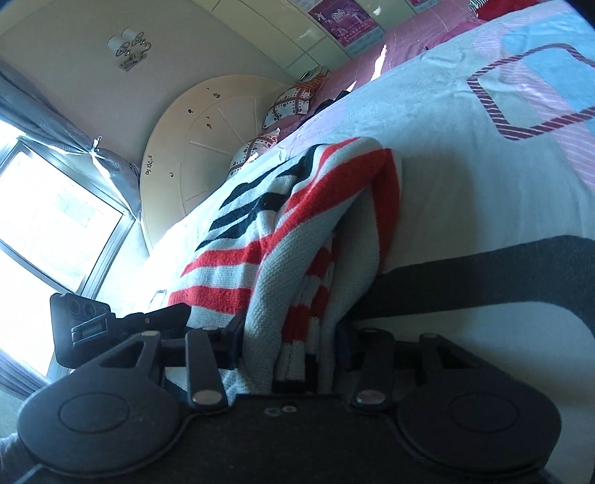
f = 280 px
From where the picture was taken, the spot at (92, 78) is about 1.15 m away.
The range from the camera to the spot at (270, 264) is 0.11 m.
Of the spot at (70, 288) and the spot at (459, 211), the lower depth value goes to the spot at (459, 211).
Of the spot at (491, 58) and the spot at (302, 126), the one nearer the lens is the spot at (491, 58).
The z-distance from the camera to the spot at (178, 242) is 0.68 m.
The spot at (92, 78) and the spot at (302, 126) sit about 1.75 m from each other.
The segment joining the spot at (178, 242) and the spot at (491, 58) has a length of 0.72 m.
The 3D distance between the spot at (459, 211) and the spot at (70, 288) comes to 1.58 m.
